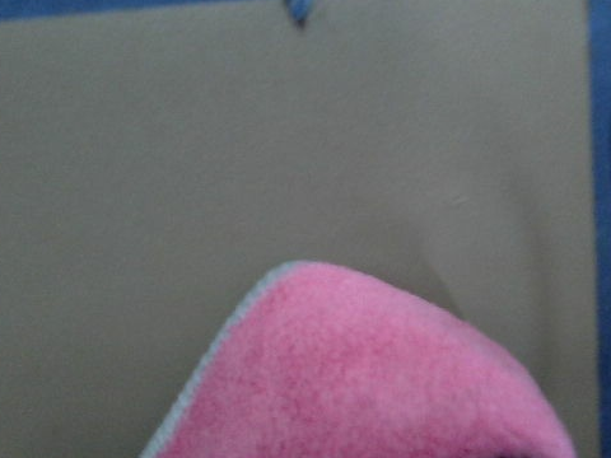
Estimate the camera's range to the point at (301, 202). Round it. 17 centimeters
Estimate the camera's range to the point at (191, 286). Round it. 17 centimeters
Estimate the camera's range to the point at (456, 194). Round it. 17 centimeters
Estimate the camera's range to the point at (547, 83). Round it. 16 centimeters
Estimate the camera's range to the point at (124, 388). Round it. 17 centimeters
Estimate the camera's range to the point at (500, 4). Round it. 16 centimeters
